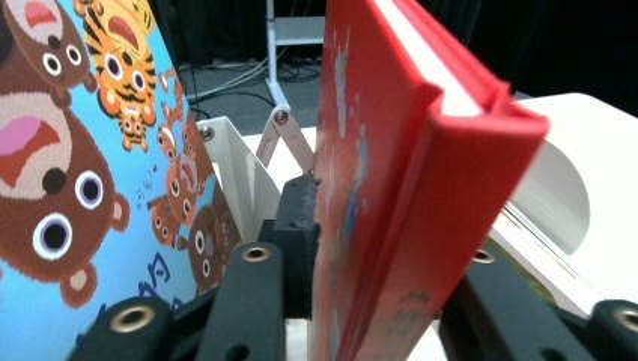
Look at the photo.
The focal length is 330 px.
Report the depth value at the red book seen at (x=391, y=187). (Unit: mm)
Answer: 46 mm
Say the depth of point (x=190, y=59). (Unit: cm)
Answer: 198.1 cm
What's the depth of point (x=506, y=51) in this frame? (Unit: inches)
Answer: 59.8 in
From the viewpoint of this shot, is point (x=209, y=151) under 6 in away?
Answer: No
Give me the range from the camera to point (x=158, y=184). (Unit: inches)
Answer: 5.4 in
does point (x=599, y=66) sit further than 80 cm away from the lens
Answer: Yes
